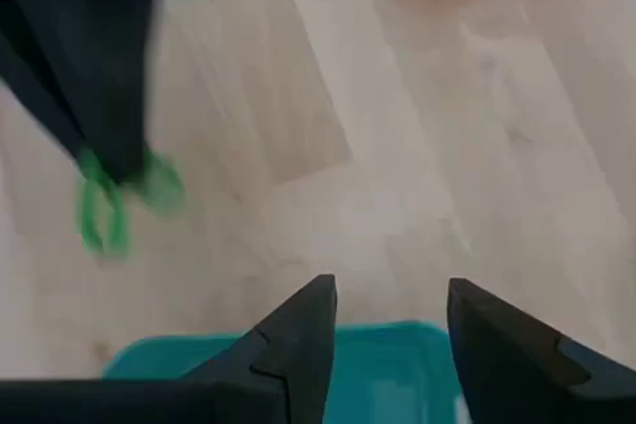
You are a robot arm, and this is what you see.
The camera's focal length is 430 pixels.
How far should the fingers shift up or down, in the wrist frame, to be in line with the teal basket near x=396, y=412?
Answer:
Down by 11.4cm
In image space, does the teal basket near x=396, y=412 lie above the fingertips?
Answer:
No
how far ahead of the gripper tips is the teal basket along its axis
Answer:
Around 7.3cm
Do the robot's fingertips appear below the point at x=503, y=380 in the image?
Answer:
No
